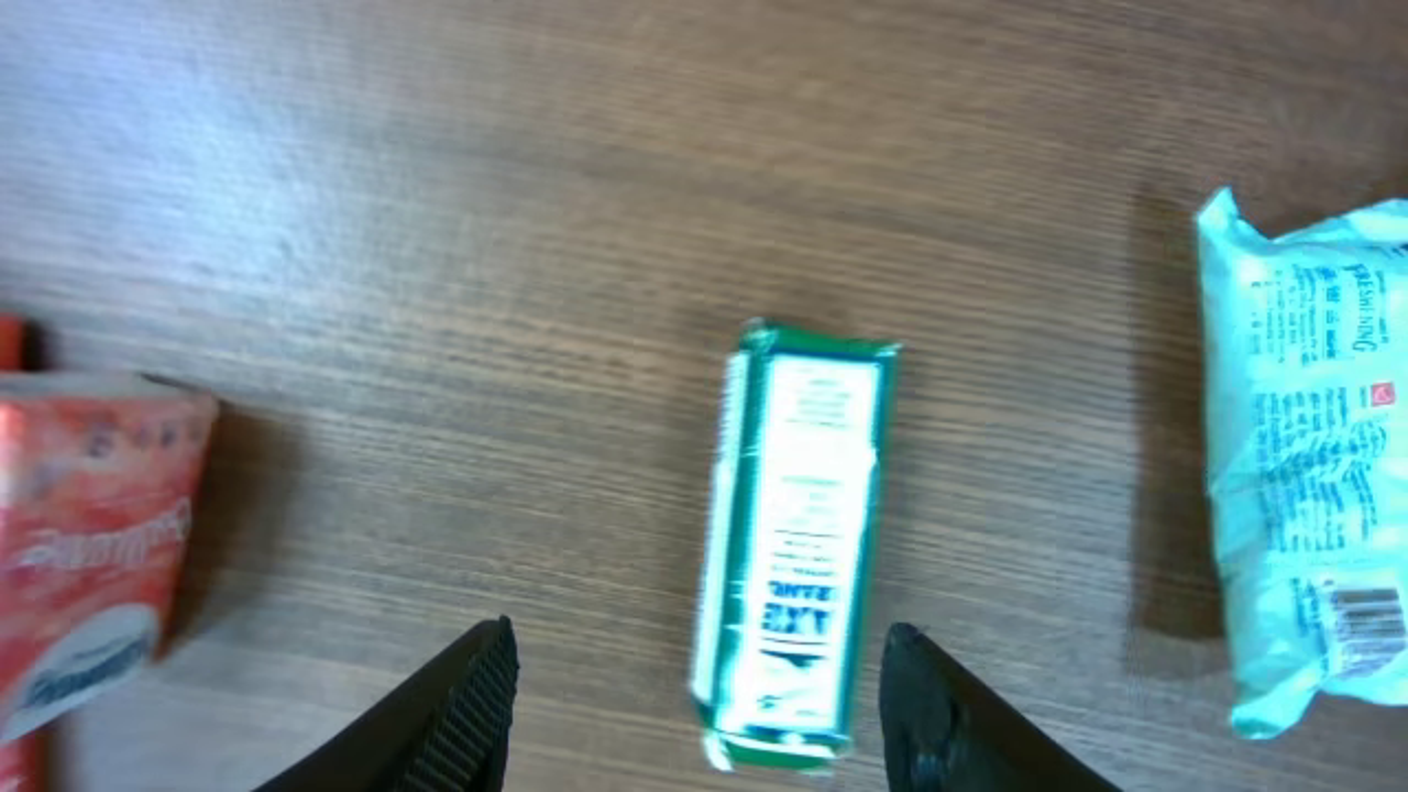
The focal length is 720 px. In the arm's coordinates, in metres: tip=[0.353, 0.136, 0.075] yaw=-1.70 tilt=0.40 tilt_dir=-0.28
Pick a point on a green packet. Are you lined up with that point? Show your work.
Green packet: at (808, 381)
Where the gripper would land: (676, 519)
Offset right in the picture ≈ 0.028 m
Offset up in the picture ≈ 0.036 m
Picture right, in the arm's axes = (cos(yaw), sin(yaw)) = (cos(-1.70), sin(-1.70)) = (-0.129, -0.992)
Picture up, in the arm's axes = (-sin(yaw), cos(yaw)) = (0.992, -0.129)
Move = offset right × picture right + offset up × picture up = 0.028 × (-0.129, -0.992) + 0.036 × (0.992, -0.129) = (0.032, -0.032) m
Goal = tip + move = (0.353, 0.136) + (0.032, -0.032) = (0.385, 0.104) m
Distance to move = √(0.032² + (-0.032)²) = 0.045 m
Lined up (within 0.02 m)? 0.045 ≥ 0.02, so no
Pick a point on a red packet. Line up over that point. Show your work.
Red packet: at (104, 432)
Where the gripper would land: (676, 519)
Offset right in the picture ≈ -0.119 m
Offset up in the picture ≈ 0.025 m
Picture right, in the arm's axes = (cos(yaw), sin(yaw)) = (cos(-1.70), sin(-1.70)) = (-0.129, -0.992)
Picture up, in the arm's axes = (-sin(yaw), cos(yaw)) = (0.992, -0.129)
Move = offset right × picture right + offset up × picture up = -0.119 × (-0.129, -0.992) + 0.025 × (0.992, -0.129) = (0.040, 0.115) m
Goal = tip + move = (0.353, 0.136) + (0.040, 0.115) = (0.393, 0.251) m
Distance to move = √(0.040² + 0.115²) = 0.122 m
Lined up before the move (within 0.02 m)? 0.122 ≥ 0.02, so no
